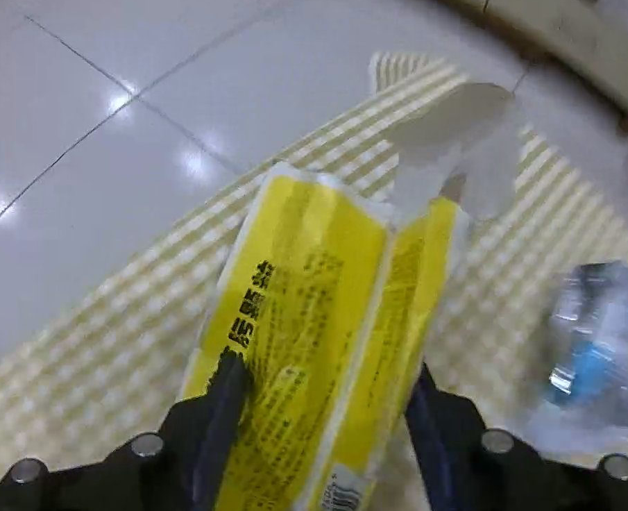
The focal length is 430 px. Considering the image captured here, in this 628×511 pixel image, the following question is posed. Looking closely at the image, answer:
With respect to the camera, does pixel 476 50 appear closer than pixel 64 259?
No

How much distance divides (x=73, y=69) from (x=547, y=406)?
1072 mm

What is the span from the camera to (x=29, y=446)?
0.437ft

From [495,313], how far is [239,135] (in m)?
0.684

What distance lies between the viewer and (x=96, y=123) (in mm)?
762

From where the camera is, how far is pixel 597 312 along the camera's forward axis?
0.509 ft

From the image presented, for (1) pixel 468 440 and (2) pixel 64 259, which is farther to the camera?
(2) pixel 64 259

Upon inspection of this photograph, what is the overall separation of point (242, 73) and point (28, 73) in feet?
1.861

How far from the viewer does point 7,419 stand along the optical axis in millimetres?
136

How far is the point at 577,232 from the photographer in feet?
0.664

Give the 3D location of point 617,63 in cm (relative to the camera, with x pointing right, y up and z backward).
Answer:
(75.4, 48.1, -78.6)

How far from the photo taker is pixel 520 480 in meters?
0.064

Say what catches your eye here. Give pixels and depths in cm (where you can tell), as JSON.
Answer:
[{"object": "checked table", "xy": [64, 375], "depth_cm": 14.8}, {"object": "yellow wrapper", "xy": [327, 319], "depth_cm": 12.9}, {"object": "crumpled clear-and-blue wrapper", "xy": [595, 347]}]

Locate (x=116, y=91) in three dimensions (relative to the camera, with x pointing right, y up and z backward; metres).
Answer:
(-0.426, 0.350, -0.801)

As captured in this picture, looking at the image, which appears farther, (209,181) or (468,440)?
(209,181)

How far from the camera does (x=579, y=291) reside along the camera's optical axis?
173 mm

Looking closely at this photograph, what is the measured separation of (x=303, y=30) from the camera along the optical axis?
92.5 centimetres

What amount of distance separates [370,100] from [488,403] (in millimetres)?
168
